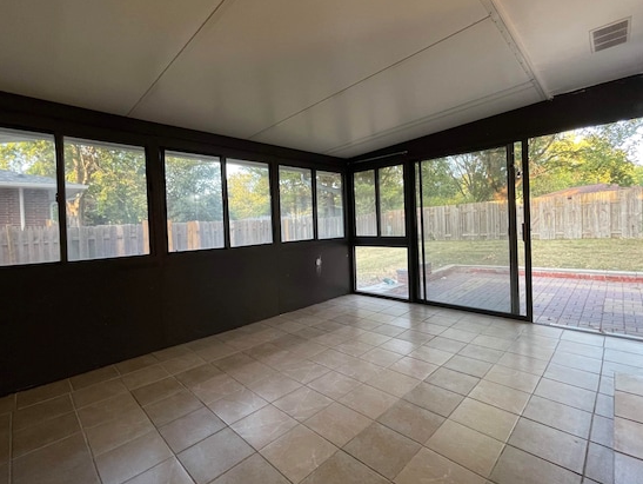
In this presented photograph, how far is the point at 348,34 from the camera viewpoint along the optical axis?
1.86 metres

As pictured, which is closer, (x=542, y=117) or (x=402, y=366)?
(x=402, y=366)

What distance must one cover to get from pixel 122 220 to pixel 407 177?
12.4ft

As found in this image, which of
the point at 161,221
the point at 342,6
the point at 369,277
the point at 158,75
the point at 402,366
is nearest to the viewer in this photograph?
the point at 342,6

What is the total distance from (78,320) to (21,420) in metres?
0.83

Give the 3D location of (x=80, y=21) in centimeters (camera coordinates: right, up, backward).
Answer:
(-133, 122, -156)

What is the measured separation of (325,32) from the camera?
5.99ft

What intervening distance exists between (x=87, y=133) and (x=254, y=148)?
1826 mm

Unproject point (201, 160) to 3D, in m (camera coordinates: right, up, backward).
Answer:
(-1.48, 1.01, -3.57)

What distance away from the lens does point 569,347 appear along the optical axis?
291 centimetres

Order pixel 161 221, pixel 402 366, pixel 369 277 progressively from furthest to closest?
pixel 369 277, pixel 161 221, pixel 402 366

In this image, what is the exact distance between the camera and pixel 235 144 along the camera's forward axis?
379 cm

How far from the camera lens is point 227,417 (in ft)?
6.72

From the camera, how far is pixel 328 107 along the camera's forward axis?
3.04 m

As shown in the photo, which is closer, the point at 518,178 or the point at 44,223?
the point at 44,223

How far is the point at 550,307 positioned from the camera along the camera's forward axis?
13.8 feet

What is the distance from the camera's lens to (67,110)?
257 cm

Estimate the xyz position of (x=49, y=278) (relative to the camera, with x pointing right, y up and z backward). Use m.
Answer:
(-2.38, -0.31, -2.56)

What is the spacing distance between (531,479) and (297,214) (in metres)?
3.82

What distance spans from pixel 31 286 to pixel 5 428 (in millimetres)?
1048

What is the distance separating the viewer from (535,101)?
10.8 ft

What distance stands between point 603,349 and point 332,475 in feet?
9.59
